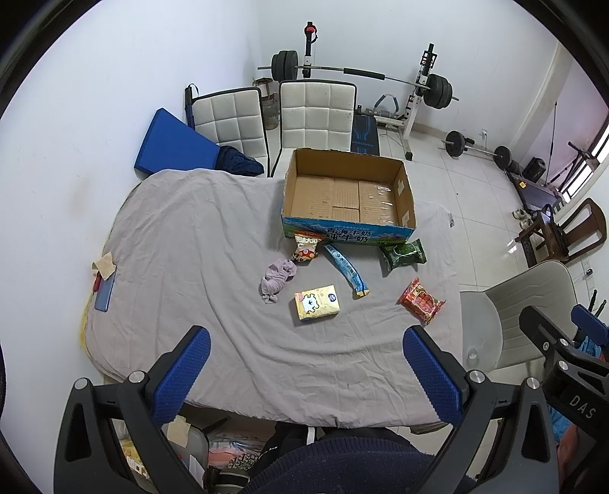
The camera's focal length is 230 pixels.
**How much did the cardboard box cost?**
Can't tell from the photo.

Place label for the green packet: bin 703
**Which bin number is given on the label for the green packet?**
The label gives bin 703.

**how far away is the surface at 439,402 from the camera in this shot
(Unit: centimetres)**
6.7 centimetres.

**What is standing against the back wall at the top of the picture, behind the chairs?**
It is a barbell with weight plates resting on a rack.

**depth of the green wipes pack at 404,254
(Unit: centimetres)**
57.5 centimetres.

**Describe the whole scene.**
A table covered with a grey cloth holds an open cardboard box, several colourful packets and a small crumpled cloth. Chairs stand around the table, and there is weightlifting equipment on the tiled floor behind it. Two gripper arms with blue pads reach in from the bottom of the view.

